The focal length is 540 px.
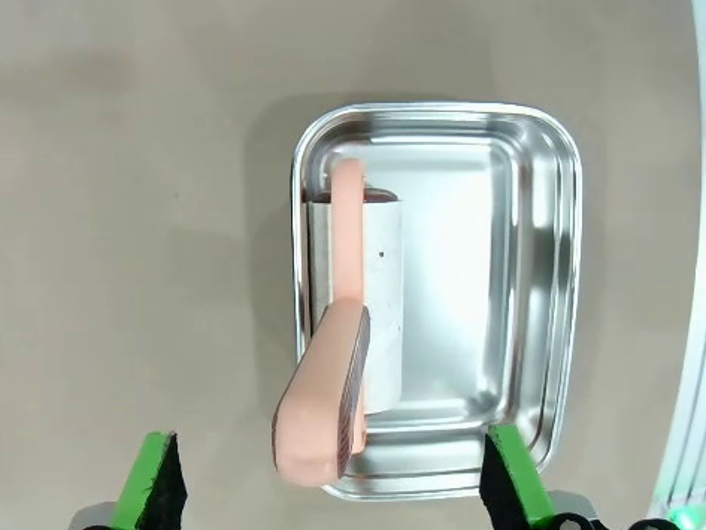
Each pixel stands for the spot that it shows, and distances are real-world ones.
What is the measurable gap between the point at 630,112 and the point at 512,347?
6.01 inches

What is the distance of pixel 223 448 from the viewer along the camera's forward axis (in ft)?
0.988

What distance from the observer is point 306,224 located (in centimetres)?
22.8

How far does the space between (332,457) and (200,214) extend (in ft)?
0.597

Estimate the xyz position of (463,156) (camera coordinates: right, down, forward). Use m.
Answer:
(0.058, -0.057, 0.276)

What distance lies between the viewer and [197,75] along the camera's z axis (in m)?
0.264

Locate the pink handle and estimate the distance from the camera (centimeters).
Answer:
(326,412), 13.1 centimeters

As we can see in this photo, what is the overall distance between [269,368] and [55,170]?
0.163m

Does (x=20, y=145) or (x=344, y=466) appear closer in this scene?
(x=344, y=466)

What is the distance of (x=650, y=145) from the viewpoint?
28.3 centimetres

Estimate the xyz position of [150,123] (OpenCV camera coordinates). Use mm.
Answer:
(-106, -76, 266)

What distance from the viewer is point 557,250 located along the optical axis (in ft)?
0.818

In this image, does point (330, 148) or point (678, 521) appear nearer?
point (330, 148)

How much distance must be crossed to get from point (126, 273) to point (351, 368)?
174mm

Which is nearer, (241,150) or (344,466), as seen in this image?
(344,466)

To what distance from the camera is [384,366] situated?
0.248 meters

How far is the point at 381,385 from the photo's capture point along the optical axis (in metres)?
0.250

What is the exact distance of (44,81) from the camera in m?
0.257
